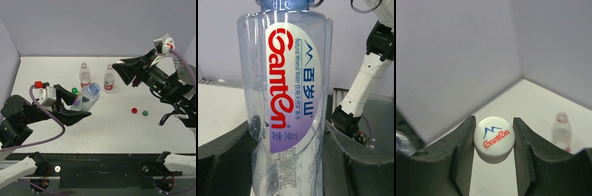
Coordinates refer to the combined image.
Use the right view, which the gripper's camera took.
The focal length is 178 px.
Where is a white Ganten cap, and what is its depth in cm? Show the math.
Location: (493, 139)
Edge pixels: (494, 116), (494, 163)
Size in pixels = 163 - 116 = 47 px
Real size ≈ 3.3 cm
Distance = focal length · real size / size in pixels = 178 · 3.3 / 47 = 12.5 cm
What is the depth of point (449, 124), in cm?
92.0
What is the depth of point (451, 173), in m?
0.070
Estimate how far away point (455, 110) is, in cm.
90.9
